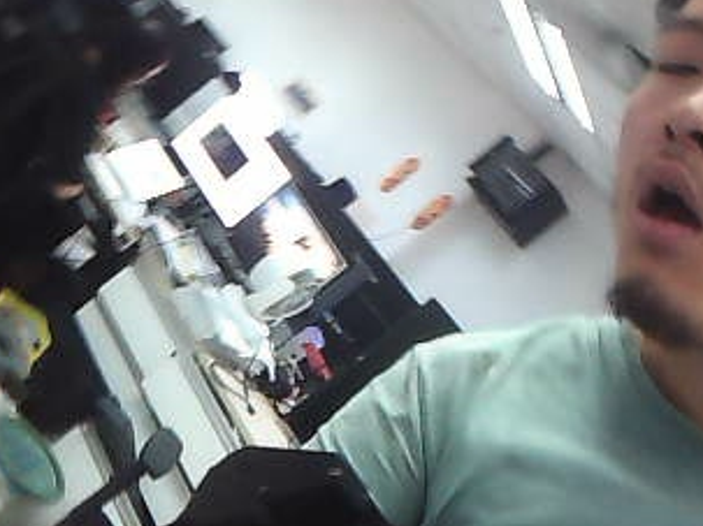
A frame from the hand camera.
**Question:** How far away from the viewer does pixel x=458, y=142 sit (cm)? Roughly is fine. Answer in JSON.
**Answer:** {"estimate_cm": 729}

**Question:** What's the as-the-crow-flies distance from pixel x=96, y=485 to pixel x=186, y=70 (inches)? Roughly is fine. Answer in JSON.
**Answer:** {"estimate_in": 77}

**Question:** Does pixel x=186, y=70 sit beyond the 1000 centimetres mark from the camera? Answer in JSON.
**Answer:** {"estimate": false}

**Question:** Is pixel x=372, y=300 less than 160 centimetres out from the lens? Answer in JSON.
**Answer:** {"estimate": false}

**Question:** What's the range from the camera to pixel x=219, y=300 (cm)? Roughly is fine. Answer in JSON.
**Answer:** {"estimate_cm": 336}

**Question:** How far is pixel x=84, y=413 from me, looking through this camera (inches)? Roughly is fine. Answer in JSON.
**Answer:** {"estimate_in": 123}

